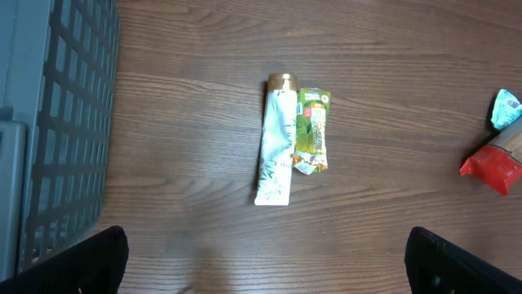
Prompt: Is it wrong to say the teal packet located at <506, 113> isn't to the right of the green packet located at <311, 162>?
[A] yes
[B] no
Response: [A] yes

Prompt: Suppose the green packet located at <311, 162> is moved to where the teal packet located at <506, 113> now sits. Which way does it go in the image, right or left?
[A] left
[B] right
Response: [B] right

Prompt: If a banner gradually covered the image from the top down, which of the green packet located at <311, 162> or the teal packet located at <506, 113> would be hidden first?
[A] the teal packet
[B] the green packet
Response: [A] the teal packet

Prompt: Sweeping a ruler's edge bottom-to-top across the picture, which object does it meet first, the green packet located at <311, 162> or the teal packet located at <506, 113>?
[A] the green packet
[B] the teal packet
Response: [A] the green packet

